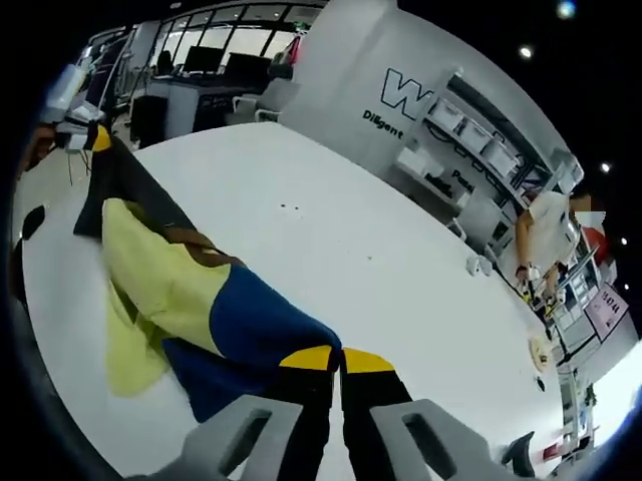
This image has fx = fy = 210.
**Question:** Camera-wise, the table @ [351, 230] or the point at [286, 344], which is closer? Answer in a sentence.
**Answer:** I'd say the point at [286, 344].

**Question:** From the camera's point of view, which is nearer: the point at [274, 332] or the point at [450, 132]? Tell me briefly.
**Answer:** the point at [274, 332]

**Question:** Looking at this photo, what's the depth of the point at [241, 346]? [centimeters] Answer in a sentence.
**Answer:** The depth is 13.5 centimetres.

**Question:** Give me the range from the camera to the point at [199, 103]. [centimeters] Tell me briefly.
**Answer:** 129.9 centimetres, roughly.

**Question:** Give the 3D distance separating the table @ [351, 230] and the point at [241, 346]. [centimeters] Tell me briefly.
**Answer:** Looks like 41.9 centimetres.

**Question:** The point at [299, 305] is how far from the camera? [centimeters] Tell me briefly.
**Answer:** Roughly 31.6 centimetres from the viewpoint.

